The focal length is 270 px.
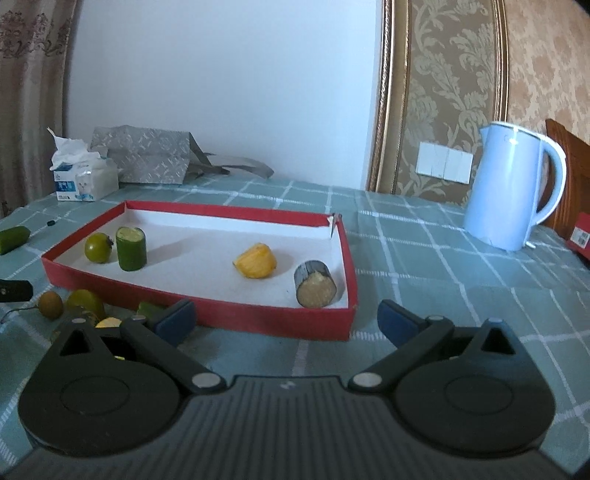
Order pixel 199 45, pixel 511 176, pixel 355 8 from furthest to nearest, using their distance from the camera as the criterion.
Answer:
pixel 199 45 → pixel 355 8 → pixel 511 176

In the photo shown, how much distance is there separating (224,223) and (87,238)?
0.191m

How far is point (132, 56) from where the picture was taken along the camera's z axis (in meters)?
0.732

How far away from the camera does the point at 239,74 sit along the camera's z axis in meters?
0.730

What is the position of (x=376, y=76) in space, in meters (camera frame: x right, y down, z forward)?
(0.242, -0.424, 0.627)

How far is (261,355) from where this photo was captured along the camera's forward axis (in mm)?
189

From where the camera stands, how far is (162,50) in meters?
0.717

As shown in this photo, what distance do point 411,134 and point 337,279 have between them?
556mm

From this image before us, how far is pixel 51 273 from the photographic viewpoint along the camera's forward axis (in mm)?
205

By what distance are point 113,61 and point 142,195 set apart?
2.422ft

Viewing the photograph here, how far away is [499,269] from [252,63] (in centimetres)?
81.1

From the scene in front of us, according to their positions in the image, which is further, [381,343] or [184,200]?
[184,200]

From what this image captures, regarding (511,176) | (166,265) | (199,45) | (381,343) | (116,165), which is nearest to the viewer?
(381,343)

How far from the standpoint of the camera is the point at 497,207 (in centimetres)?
39.6

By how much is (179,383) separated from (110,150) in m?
0.650

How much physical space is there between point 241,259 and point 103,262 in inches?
6.47

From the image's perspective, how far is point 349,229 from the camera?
0.420 meters

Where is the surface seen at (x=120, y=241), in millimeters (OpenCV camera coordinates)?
(-173, 7, 248)

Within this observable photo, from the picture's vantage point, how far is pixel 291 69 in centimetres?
70.7

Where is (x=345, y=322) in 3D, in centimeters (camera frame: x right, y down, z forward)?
(4.4, 6.6, 19.6)

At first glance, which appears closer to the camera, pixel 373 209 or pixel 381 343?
pixel 381 343

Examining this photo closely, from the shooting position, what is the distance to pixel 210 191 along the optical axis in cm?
54.6

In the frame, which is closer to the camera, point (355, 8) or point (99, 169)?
point (99, 169)
